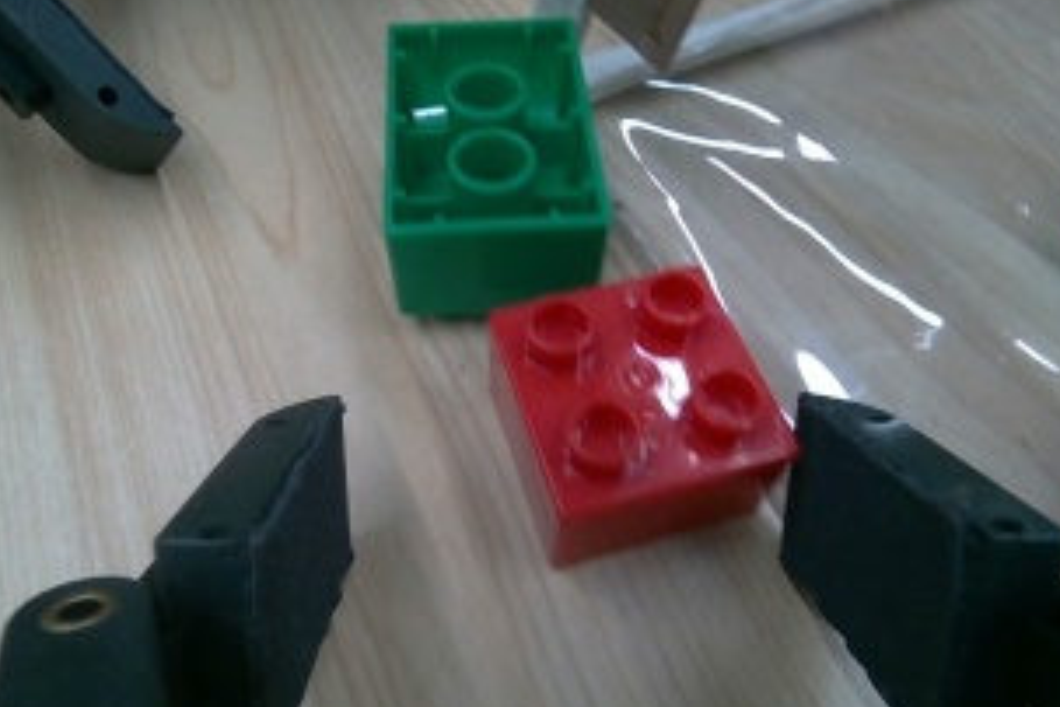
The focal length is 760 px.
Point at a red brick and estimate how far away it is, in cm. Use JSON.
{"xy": [638, 404], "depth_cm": 9.5}
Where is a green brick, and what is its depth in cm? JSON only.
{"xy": [495, 162], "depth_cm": 11.6}
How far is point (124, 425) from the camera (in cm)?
11.6
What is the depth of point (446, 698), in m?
0.096
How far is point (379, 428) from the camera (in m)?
0.115
